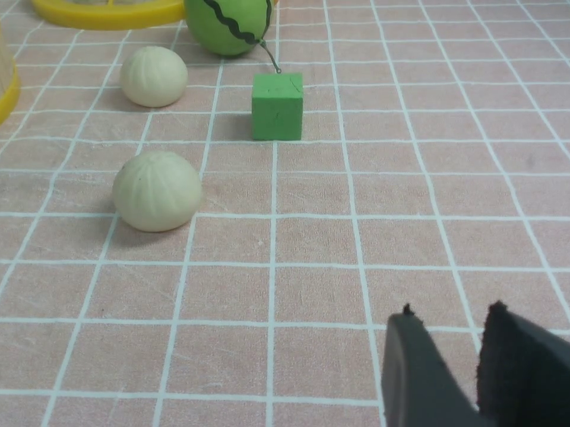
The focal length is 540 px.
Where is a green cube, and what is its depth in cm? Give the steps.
Location: (278, 88)
Edge pixels: (277, 73), (277, 140)
Size in pixels = 140 − 73 = 67 px
Physical size ≈ 4.9 cm
Distance = focal length × physical size / size in pixels = 540 × 4.9 / 67 = 39.5 cm
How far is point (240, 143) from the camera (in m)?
0.398
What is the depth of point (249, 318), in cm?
28.0
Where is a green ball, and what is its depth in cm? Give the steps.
Location: (228, 22)
Edge pixels: (188, 28), (267, 28)
Size in pixels = 267 − 188 = 79 px
Physical size ≈ 7.0 cm
Distance = focal length × physical size / size in pixels = 540 × 7.0 / 79 = 47.8 cm
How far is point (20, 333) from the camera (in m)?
0.281
